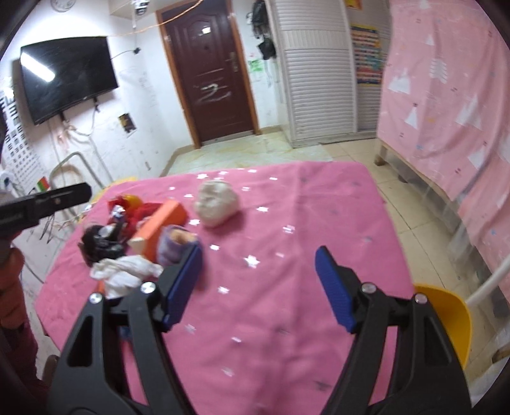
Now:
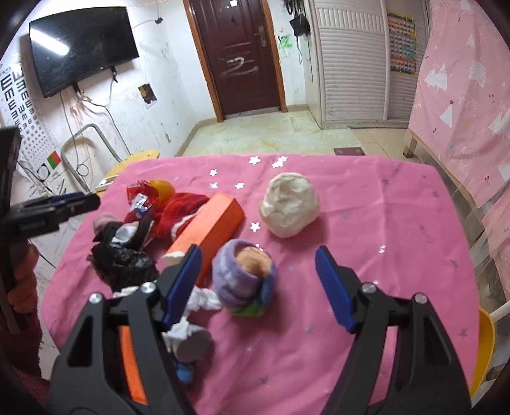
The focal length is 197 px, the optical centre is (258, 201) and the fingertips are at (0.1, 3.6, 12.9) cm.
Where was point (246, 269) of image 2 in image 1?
[173, 239]
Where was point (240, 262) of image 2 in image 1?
[170, 236]
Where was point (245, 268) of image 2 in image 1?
[172, 238]
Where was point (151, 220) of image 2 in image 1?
[124, 222]
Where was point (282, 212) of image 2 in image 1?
[206, 207]
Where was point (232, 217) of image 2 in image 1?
[177, 216]
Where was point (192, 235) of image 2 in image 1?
[148, 227]
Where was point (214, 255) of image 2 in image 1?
[158, 236]
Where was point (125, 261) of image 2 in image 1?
[104, 246]
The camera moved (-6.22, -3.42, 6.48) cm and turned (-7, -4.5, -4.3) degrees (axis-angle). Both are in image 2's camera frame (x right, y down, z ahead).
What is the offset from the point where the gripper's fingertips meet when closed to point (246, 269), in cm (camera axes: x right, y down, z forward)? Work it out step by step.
In image 1: (173, 239)
Lens distortion: small
Corrected for the turn = (173, 239) rotated by (7, 4.5, 4.3) degrees = (190, 208)
Shift in y = 208 - 269 = -61 px
Pixels from centre = 208 - 201 = 7 px
Depth = (focal length * move down - pixels from centre * move ahead) / shift = (197 * (-3.42) - 7 * 6.48) / (-61) = (-673.74 - 45.36) / (-61) = -719.1 / (-61) = 11.8 cm
Right of the camera: about -0.8 cm
Down from the camera: about 4.3 cm
From the fingertips = (right, down, depth) - fingertips = (-0.8, 4.3, 11.8) - (0.1, 3.6, 12.9) = (-0.9, 0.7, -1.1) cm
Between the fingers? yes
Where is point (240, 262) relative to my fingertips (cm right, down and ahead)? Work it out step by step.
In image 1: (170, 236)
Lens distortion: small
Corrected for the turn = (170, 236) rotated by (7, 4.5, 4.3) degrees = (188, 205)
Shift in y = 205 - 262 = -57 px
Pixels from centre = 205 - 201 = 4 px
Depth = (focal length * move down - pixels from centre * move ahead) / shift = (197 * (-3.42) - 4 * 6.48) / (-57) = (-673.74 - 25.92) / (-57) = -699.66 / (-57) = 12.3 cm
Right of the camera: about -1.2 cm
Down from the camera: about 4.0 cm
From the fingertips = (right, down, depth) - fingertips = (-1.2, 4.0, 12.3) - (0.1, 3.6, 12.9) = (-1.3, 0.4, -0.6) cm
Between the fingers? yes
